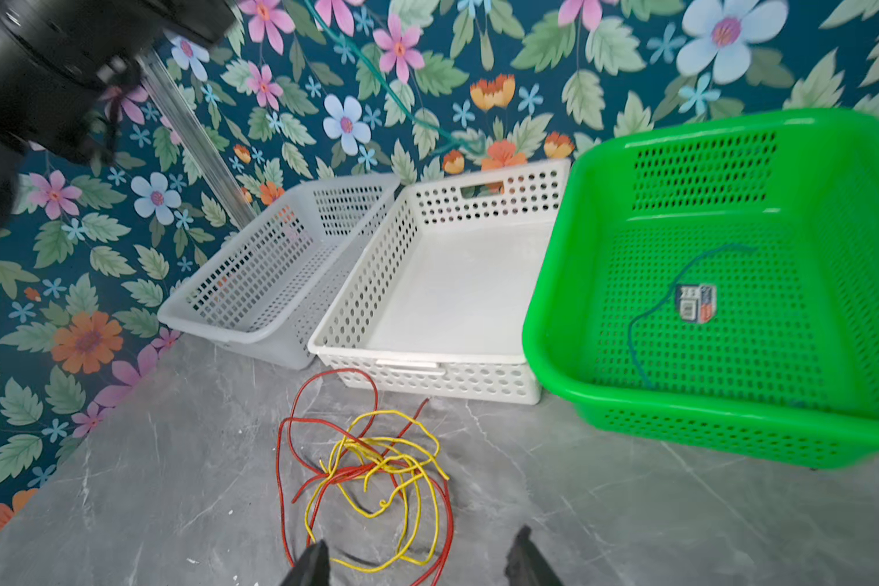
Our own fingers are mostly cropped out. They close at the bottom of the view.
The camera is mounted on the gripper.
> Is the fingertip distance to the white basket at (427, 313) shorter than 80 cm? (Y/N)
Y
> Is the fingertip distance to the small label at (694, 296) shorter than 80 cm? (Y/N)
Y
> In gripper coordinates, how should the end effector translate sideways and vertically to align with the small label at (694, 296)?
28.5 cm right, 5.2 cm down
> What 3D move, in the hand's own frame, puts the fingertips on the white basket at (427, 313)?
2.2 cm right, 11.6 cm down, 42.1 cm forward
